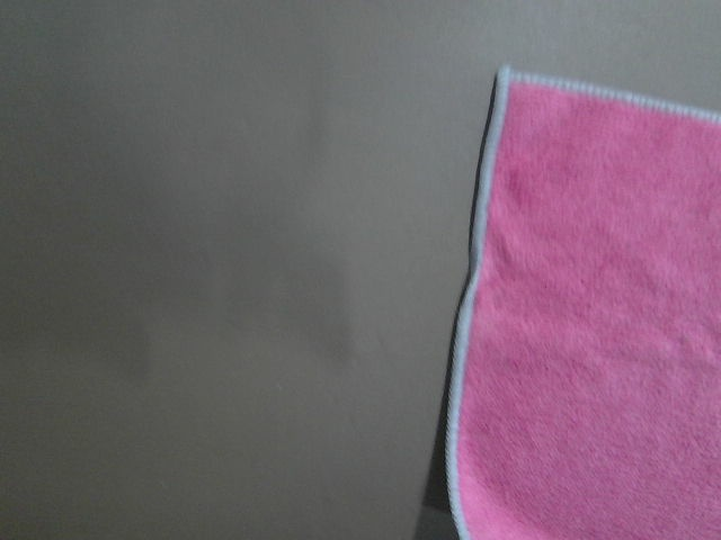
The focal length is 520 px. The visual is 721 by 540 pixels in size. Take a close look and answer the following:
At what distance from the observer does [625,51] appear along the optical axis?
27.0 centimetres

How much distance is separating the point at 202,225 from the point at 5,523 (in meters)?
0.16

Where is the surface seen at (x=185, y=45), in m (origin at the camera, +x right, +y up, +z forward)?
(-0.082, 0.106, 0.244)

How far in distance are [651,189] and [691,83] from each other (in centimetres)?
6.2

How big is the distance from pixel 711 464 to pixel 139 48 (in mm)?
352

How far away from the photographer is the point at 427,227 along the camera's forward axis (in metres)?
0.26

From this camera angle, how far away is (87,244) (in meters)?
0.24

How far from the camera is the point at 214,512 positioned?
24.4 cm

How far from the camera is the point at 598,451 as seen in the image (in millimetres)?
265

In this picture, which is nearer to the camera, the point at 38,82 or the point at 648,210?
the point at 38,82

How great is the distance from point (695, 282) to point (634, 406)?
72mm

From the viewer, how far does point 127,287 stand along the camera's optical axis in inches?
9.46

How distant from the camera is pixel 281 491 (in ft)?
0.81

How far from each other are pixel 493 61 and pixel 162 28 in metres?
0.16

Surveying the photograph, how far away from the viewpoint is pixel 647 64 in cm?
27.1

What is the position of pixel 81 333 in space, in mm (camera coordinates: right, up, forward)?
(-127, -28, 238)

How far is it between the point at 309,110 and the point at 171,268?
0.323 ft

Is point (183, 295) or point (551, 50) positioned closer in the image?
point (183, 295)

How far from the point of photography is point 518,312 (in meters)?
0.26

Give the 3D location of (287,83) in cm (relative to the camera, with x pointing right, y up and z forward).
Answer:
(-3.5, 9.0, 24.9)

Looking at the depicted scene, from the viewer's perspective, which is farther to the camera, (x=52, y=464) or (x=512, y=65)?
(x=512, y=65)
